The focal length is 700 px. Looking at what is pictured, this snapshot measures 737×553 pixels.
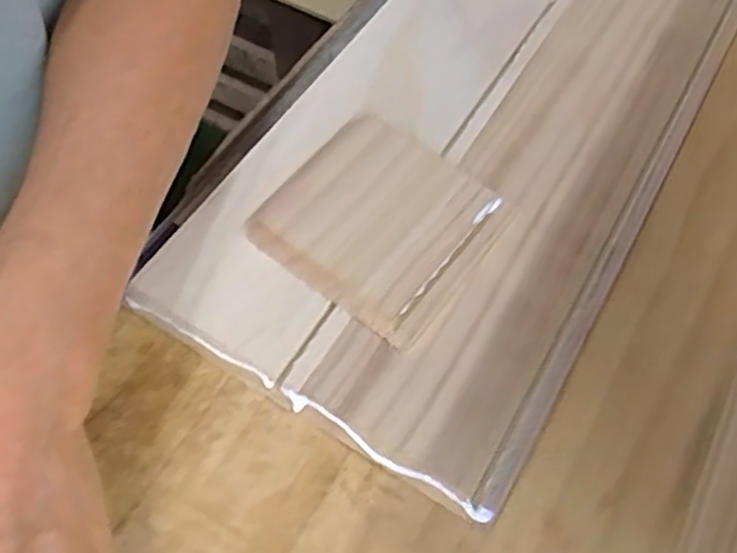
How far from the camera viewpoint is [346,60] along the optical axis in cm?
39.8

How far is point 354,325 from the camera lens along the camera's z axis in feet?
1.046

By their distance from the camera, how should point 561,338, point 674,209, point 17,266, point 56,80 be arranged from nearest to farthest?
point 17,266 → point 56,80 → point 561,338 → point 674,209

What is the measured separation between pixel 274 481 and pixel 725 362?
0.201m

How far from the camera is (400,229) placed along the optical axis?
334 millimetres

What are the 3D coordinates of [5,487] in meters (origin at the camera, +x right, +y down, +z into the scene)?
(-0.113, 0.065, 0.228)

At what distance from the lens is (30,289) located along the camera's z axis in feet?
0.792

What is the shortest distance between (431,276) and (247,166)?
110 millimetres

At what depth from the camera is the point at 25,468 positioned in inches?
9.14

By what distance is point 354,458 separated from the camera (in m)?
0.300

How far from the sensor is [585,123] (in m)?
0.383

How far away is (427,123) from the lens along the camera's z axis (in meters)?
0.375

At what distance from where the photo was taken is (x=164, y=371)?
1.035ft

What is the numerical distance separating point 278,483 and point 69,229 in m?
0.129

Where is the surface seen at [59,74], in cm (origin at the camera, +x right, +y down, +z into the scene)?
(-12.2, -8.1, 27.7)

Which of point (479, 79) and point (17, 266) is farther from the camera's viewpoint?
point (479, 79)

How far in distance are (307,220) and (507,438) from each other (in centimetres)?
13.3

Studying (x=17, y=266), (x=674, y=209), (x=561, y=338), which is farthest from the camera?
(x=674, y=209)

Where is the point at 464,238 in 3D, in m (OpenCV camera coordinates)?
(0.046, -0.019, 0.334)

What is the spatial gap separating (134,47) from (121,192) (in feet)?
0.201

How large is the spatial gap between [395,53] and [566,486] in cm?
25.1

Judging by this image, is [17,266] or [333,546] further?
[333,546]
